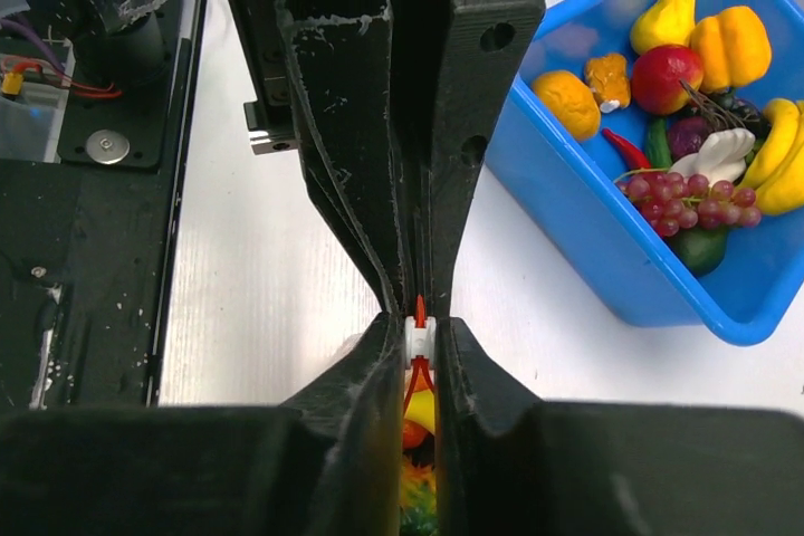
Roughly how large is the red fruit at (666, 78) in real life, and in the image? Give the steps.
True size: about 7.1 cm
Edges: (642, 54), (688, 100)
Size in the image = sqrt((688 - 642)^2 + (100 - 54)^2) = 65 px
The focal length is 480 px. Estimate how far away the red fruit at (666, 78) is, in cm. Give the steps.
Distance = focal length * true size / size in the image = 480 * 7.1 / 65 = 52.4 cm
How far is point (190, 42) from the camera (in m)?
0.429
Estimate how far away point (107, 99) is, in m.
0.383
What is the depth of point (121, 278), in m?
0.353
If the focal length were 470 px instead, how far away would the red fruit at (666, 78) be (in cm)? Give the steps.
Distance = focal length * true size / size in the image = 470 * 7.1 / 65 = 51.3 cm
